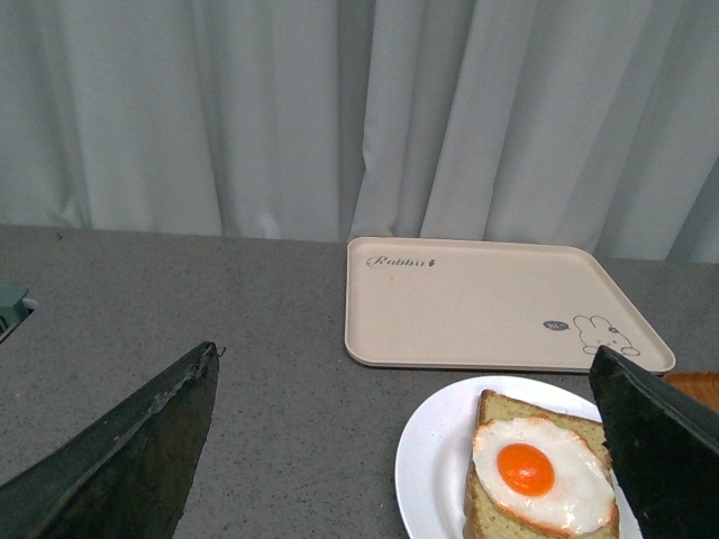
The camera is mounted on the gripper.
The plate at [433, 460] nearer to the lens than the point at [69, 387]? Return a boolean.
True

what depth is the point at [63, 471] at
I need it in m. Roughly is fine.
0.06 meters

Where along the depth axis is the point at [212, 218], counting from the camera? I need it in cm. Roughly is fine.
69 centimeters

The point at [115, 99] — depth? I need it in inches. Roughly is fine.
23 inches

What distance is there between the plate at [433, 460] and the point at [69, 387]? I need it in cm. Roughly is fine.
35 centimeters

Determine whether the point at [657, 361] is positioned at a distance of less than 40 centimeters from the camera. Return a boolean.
False

